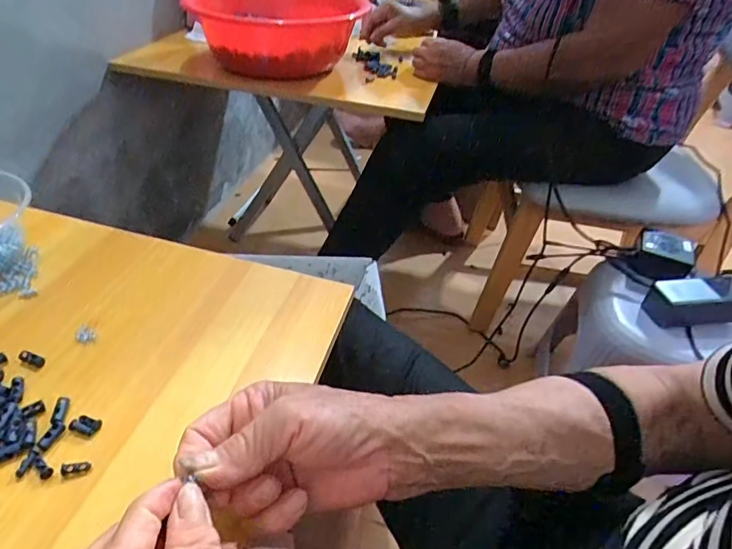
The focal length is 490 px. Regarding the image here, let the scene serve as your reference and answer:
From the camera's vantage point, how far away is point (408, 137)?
107.3cm

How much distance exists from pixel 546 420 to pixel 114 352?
1.018 feet

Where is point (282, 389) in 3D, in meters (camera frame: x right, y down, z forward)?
(-0.047, 0.065, 0.272)

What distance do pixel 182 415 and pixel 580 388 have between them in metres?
0.266

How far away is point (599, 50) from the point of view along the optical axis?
0.729m

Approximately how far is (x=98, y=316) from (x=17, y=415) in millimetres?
103

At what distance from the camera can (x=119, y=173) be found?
0.999m

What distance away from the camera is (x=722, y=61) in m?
0.858

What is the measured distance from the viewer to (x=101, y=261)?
0.445m

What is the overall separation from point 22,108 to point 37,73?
73 mm

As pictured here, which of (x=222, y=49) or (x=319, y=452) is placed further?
(x=222, y=49)

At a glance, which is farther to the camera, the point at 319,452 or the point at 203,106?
the point at 203,106

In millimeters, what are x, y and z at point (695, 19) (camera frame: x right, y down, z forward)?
(465, -362, 737)

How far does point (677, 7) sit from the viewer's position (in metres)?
0.700

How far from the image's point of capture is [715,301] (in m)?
0.744

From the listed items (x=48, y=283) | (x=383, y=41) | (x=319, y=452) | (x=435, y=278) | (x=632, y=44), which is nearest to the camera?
(x=319, y=452)

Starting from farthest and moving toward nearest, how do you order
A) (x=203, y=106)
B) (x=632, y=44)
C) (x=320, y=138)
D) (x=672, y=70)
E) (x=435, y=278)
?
(x=320, y=138), (x=435, y=278), (x=203, y=106), (x=672, y=70), (x=632, y=44)

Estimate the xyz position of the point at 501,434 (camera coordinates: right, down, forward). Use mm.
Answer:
(79, 94, 296)

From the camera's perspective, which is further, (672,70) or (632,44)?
(672,70)

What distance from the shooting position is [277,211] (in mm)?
1495

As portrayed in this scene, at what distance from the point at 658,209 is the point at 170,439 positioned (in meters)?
0.910

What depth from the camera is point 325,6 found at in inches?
37.35

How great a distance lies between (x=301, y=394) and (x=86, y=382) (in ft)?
0.605
